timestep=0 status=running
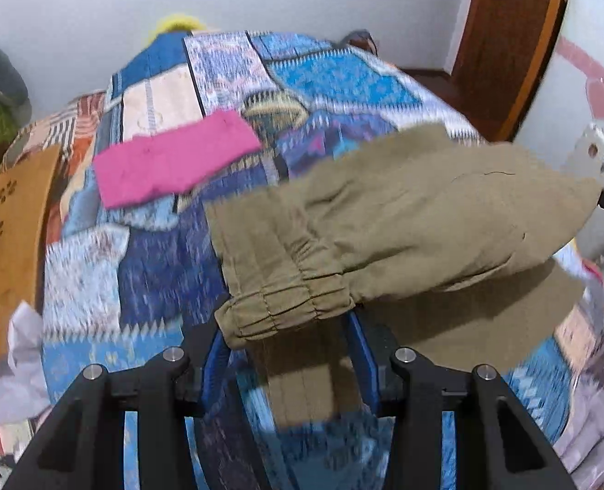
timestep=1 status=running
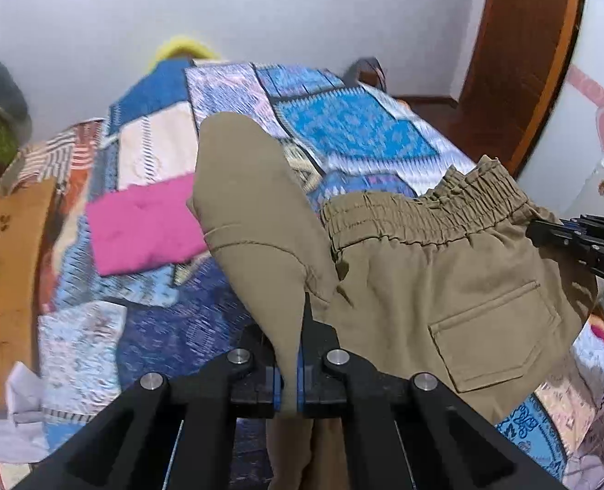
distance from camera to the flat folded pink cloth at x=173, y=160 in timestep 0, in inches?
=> 15.4
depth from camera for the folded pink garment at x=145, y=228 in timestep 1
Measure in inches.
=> 14.2
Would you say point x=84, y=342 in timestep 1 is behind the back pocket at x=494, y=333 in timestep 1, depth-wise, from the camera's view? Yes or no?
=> Yes.
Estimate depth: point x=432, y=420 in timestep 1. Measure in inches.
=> 2.1
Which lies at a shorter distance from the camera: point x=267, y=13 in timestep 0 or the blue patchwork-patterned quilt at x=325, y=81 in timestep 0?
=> blue patchwork-patterned quilt at x=325, y=81 in timestep 0
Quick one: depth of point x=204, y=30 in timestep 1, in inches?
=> 39.3
